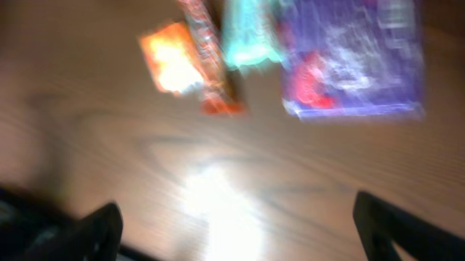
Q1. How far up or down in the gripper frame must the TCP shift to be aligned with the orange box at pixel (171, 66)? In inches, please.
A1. up 0.9 inches

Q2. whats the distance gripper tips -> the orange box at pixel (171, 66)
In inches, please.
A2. 8.9 inches

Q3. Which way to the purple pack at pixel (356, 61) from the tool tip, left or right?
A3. right

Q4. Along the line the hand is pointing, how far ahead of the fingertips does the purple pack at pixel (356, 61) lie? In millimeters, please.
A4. 149 millimeters

